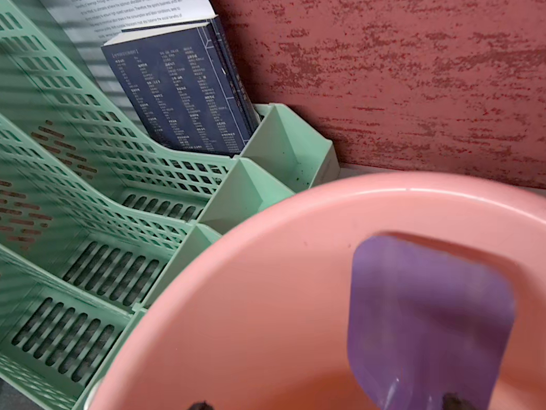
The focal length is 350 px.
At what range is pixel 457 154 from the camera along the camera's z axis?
0.361m

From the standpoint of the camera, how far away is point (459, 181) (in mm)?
141

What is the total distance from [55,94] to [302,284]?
1.337 ft

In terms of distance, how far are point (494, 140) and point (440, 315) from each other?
0.266 metres

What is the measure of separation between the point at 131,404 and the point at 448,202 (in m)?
0.147

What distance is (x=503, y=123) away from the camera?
0.309 metres

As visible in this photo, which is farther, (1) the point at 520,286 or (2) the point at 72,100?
(2) the point at 72,100

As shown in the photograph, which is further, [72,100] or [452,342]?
[72,100]

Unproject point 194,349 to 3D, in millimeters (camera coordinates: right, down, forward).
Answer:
(-34, 61, 161)

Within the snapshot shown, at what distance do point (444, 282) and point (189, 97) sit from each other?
335 millimetres

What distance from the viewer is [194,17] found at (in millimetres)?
365

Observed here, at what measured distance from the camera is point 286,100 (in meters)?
0.439

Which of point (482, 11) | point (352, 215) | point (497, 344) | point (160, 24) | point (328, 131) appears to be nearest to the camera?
point (497, 344)

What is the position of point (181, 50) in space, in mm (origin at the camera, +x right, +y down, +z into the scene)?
(-84, -139, 365)

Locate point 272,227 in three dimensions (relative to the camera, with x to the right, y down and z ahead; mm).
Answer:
(1, 10, 166)

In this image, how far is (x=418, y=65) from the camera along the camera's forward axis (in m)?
0.316

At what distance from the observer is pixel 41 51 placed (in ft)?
1.301

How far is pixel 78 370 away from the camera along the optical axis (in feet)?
1.298

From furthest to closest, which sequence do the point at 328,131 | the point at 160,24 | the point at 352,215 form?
the point at 328,131, the point at 160,24, the point at 352,215

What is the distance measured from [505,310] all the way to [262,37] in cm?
34.9

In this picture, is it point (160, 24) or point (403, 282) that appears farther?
point (160, 24)

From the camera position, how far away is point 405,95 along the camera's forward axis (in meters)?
0.345

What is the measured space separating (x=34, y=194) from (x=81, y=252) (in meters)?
0.086
